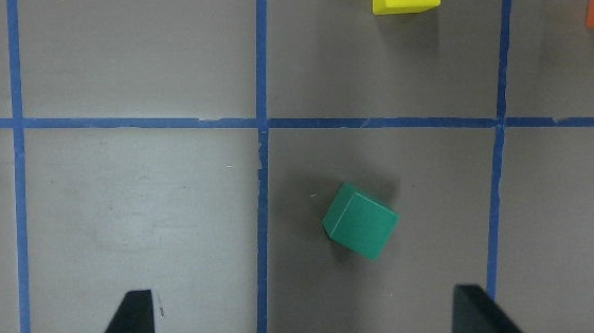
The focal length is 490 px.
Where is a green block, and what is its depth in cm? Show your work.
Location: (358, 221)
Opposite edges: (331, 206), (389, 237)
Size in pixels = √((389 − 331)² + (237 − 206)²) = 66 px
Physical size ≈ 6.0 cm
Distance from the camera = focal length × physical size ÷ size in pixels = 490 × 6.0 ÷ 66 = 44.5 cm
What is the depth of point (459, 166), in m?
0.502
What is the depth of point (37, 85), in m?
0.478
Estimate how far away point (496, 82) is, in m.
0.496
